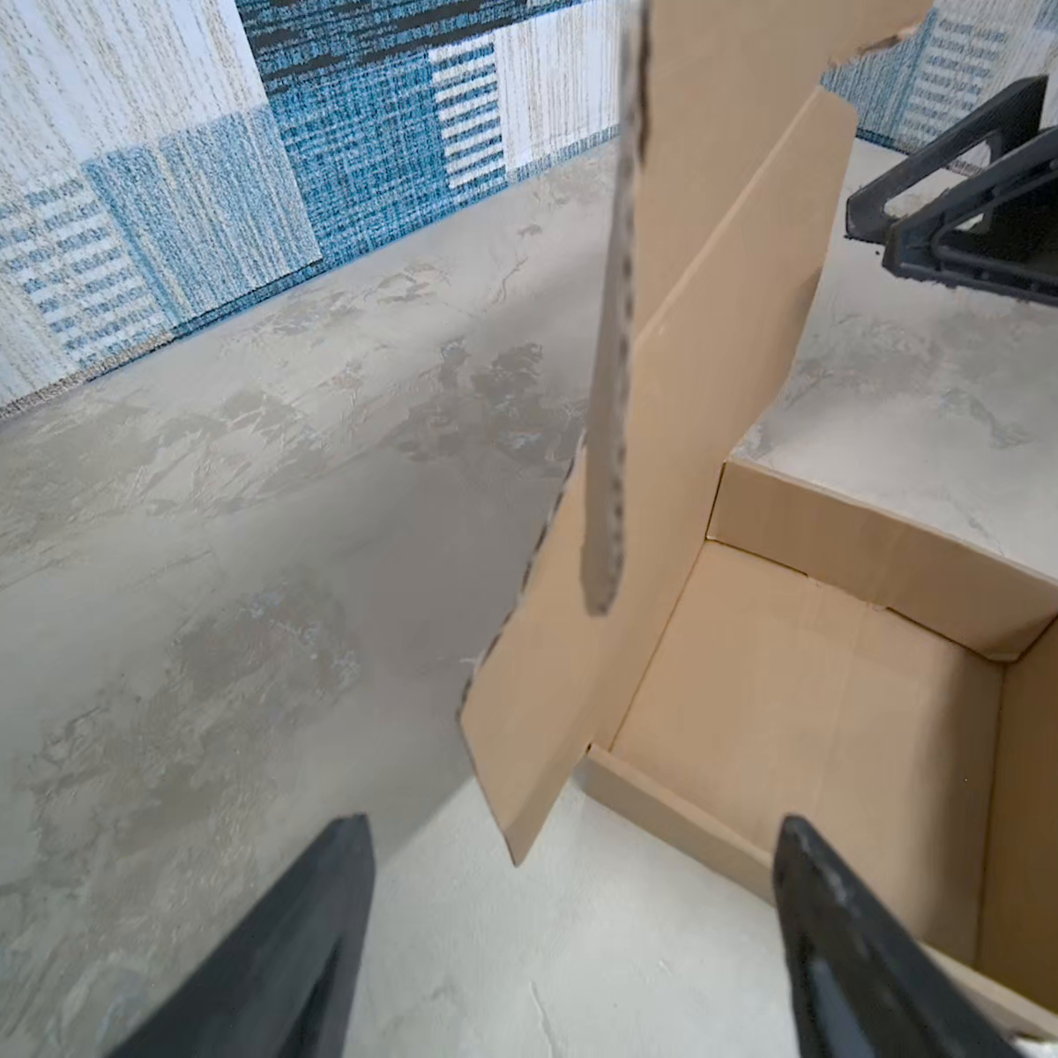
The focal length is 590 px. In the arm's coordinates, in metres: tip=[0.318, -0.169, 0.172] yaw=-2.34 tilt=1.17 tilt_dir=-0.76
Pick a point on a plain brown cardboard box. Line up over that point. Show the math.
Plain brown cardboard box: at (831, 666)
Where the gripper would land: (582, 958)
Offset right in the picture ≈ 0.119 m
Offset up in the picture ≈ 0.104 m
Picture right, in the arm's axes = (cos(yaw), sin(yaw)) = (cos(-2.34), sin(-2.34)) = (-0.696, -0.718)
Picture up, in the arm's axes = (-sin(yaw), cos(yaw)) = (0.718, -0.696)
Move = offset right × picture right + offset up × picture up = 0.119 × (-0.696, -0.718) + 0.104 × (0.718, -0.696) = (-0.008, -0.158) m
Target = tip + move = (0.318, -0.169) + (-0.008, -0.158) = (0.310, -0.327) m
Distance to move = √((-0.008)² + (-0.158)²) = 0.158 m
Lined up already (within 0.02 m)? 0.158 ≥ 0.02, so no
